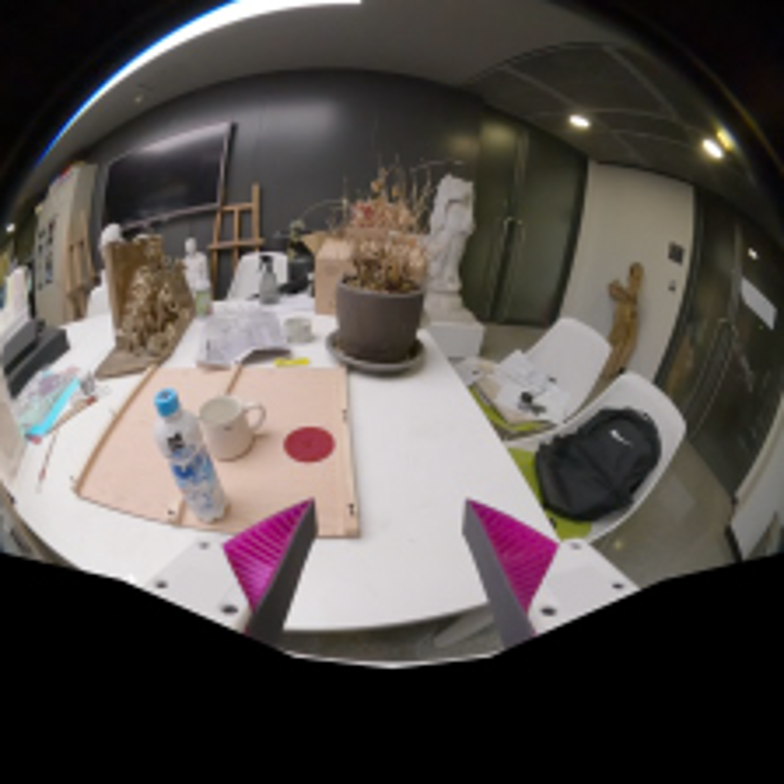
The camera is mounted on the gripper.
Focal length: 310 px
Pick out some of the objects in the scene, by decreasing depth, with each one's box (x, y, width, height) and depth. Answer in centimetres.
1. wooden figure sculpture: [602, 262, 42, 116]; 246.0 cm
2. wooden easel: [210, 182, 56, 108]; 220.1 cm
3. white statue: [427, 175, 49, 137]; 209.6 cm
4. white chair: [228, 252, 59, 49]; 179.8 cm
5. white chair: [486, 318, 126, 120]; 125.1 cm
6. black backpack: [536, 410, 126, 112]; 77.4 cm
7. dried plant in pot: [332, 168, 102, 196]; 67.5 cm
8. red round coaster: [284, 427, 52, 35]; 51.9 cm
9. white ceramic mug: [200, 396, 66, 66]; 43.0 cm
10. pink wooden board: [74, 368, 286, 171]; 38.8 cm
11. plastic water bottle: [154, 388, 74, 134]; 27.3 cm

